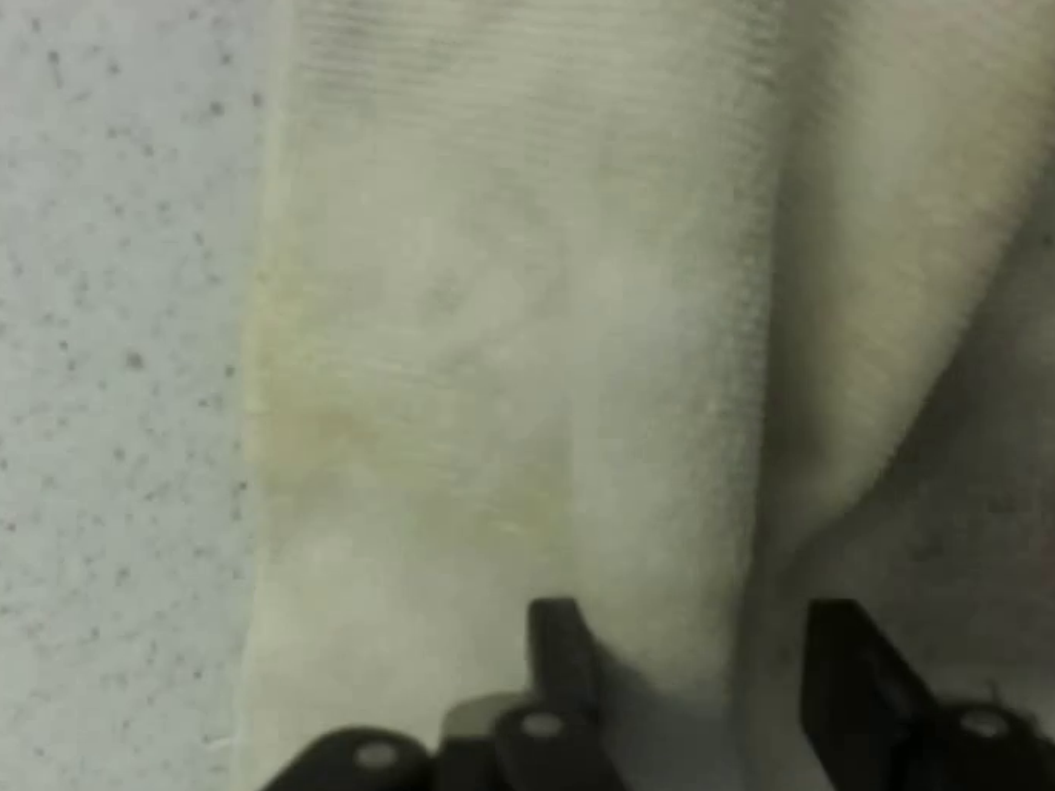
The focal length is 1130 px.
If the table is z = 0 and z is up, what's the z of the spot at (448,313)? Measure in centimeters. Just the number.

1.8

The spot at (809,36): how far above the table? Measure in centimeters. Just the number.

2.8

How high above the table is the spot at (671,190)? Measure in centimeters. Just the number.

3.2

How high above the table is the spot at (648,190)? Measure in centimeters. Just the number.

3.1

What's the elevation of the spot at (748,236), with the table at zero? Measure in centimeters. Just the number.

3.4

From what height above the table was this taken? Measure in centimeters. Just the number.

18.1

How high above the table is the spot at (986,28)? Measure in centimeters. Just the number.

3.3

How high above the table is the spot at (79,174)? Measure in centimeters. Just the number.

0.0

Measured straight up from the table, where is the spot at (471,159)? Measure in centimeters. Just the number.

1.8

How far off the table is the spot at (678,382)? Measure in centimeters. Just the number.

3.7

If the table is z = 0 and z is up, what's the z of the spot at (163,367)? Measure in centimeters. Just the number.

0.0

